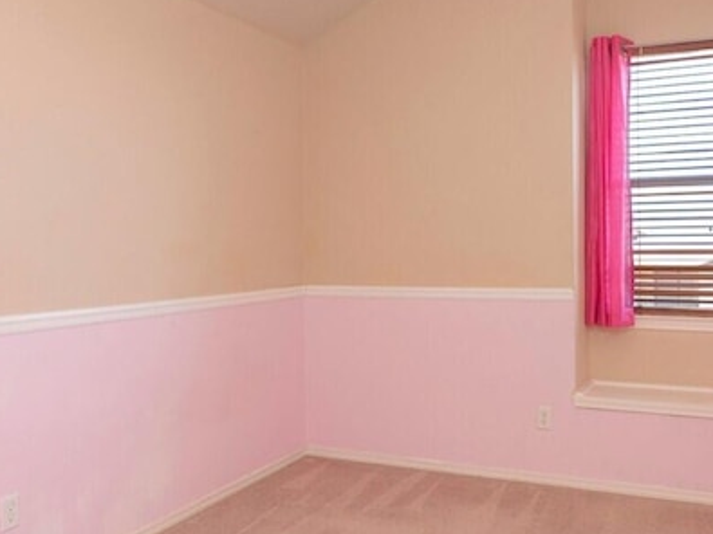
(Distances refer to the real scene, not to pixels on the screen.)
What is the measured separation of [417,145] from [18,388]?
86.2 inches

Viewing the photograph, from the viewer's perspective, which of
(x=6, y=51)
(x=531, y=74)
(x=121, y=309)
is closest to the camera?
(x=6, y=51)

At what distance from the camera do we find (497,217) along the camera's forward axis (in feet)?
11.8

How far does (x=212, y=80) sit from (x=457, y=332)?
5.74 feet

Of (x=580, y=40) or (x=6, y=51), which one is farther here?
(x=580, y=40)

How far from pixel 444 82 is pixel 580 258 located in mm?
1163

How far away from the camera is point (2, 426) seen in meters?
2.49

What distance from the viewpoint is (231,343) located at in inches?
140

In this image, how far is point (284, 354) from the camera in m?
3.96

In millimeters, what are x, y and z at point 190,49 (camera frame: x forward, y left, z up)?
(3267, 741, 983)

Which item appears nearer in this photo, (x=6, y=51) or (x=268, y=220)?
(x=6, y=51)

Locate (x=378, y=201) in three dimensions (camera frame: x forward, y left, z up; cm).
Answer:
(390, -12, 36)

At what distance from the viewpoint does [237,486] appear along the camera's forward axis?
141 inches

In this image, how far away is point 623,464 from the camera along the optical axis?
11.0 ft

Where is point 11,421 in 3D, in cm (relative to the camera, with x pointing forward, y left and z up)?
(252, 114, -51)

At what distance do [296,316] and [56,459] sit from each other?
161 cm

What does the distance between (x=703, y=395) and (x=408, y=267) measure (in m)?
1.63

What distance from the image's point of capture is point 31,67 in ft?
8.43

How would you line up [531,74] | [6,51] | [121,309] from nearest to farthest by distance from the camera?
[6,51]
[121,309]
[531,74]

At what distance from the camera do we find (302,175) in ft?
13.4

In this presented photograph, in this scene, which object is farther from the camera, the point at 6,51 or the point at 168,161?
the point at 168,161

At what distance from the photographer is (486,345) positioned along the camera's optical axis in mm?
3644

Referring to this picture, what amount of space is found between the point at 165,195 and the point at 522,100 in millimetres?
1770
